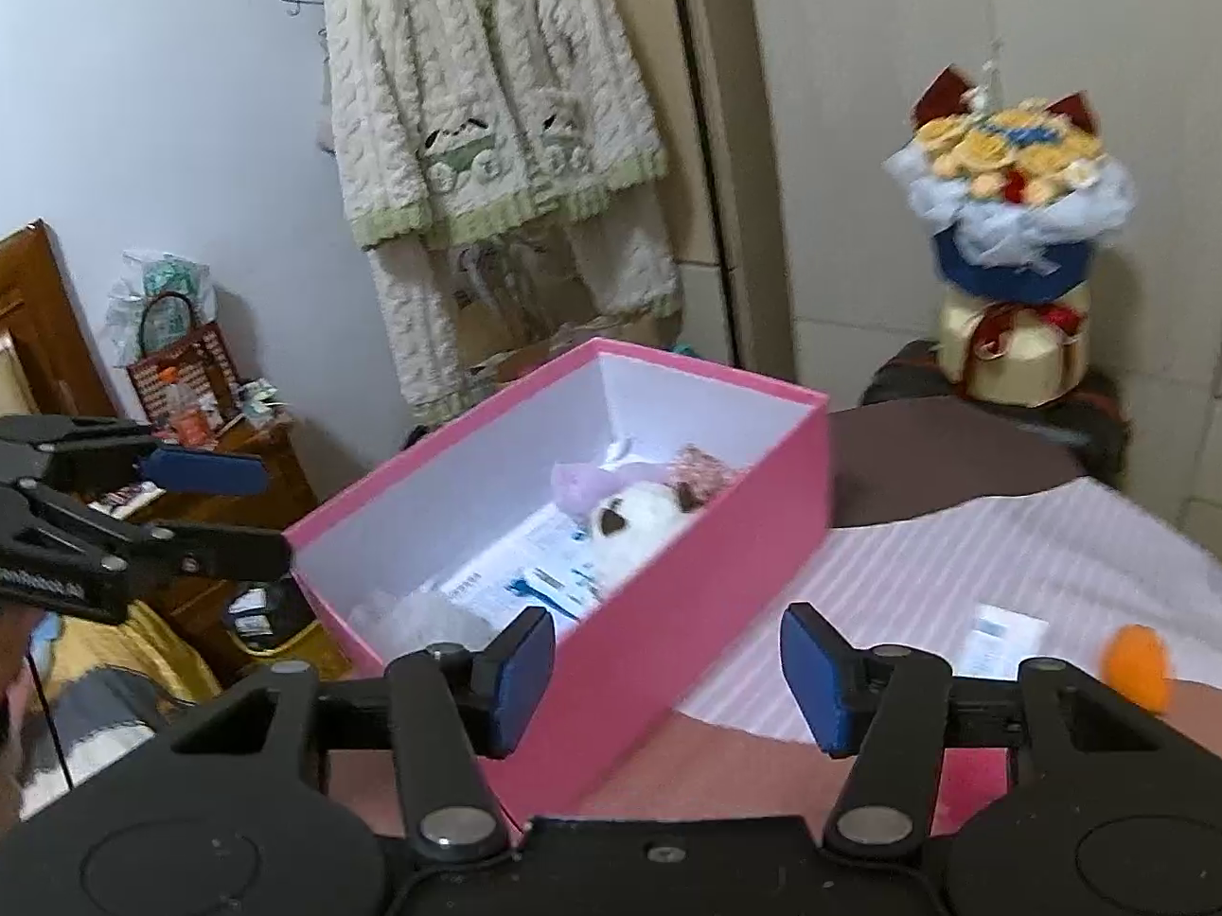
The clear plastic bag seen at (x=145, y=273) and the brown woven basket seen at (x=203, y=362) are 238 mm apart.
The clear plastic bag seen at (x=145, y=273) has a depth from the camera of 1095 mm.
